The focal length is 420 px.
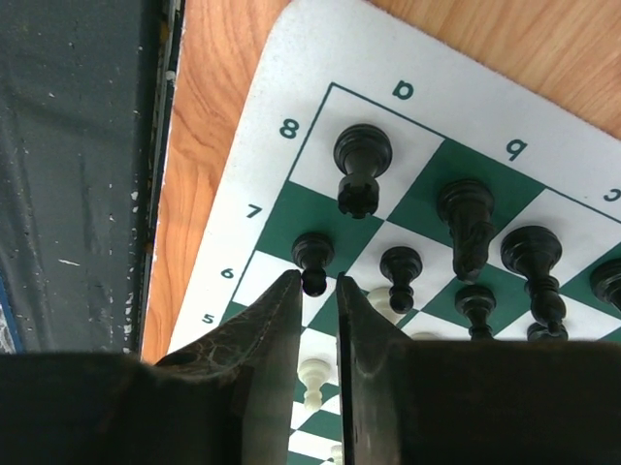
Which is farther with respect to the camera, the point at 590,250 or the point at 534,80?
the point at 590,250

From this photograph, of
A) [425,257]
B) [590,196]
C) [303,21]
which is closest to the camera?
[303,21]

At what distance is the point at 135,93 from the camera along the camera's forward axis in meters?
0.128

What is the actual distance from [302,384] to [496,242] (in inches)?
5.35

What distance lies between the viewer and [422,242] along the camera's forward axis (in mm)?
148

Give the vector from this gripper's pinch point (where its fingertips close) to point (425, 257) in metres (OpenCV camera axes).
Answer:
(0.040, -0.008, 0.004)

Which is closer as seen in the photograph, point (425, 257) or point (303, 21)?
point (303, 21)

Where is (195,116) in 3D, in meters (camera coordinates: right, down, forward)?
(-0.035, -0.036, 0.130)

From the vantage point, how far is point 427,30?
102 millimetres

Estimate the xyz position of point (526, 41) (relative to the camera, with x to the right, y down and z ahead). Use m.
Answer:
(0.054, -0.048, 0.100)

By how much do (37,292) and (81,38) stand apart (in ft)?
0.461

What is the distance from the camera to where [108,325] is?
0.222m

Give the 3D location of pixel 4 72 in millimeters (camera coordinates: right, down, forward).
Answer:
(-92, -48, 129)

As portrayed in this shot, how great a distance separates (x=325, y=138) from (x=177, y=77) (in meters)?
0.047

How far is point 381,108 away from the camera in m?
0.117

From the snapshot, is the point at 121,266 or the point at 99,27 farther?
the point at 121,266

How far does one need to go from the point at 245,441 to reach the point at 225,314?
12.6 cm

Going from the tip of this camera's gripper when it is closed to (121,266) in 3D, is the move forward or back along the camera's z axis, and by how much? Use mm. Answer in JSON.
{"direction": "forward", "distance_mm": 37}

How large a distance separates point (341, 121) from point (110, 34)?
0.068 meters

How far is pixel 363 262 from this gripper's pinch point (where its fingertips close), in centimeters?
2.1

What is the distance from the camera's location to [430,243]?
14.8cm

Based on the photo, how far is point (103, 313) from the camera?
0.704 ft

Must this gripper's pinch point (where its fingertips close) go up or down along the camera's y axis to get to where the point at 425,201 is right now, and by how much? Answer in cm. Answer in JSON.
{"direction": "up", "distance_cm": 2.8}

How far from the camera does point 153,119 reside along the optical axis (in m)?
0.135

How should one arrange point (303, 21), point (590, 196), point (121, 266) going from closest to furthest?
point (303, 21) → point (590, 196) → point (121, 266)

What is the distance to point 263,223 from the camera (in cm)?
15.3

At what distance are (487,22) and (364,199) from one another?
0.053 metres
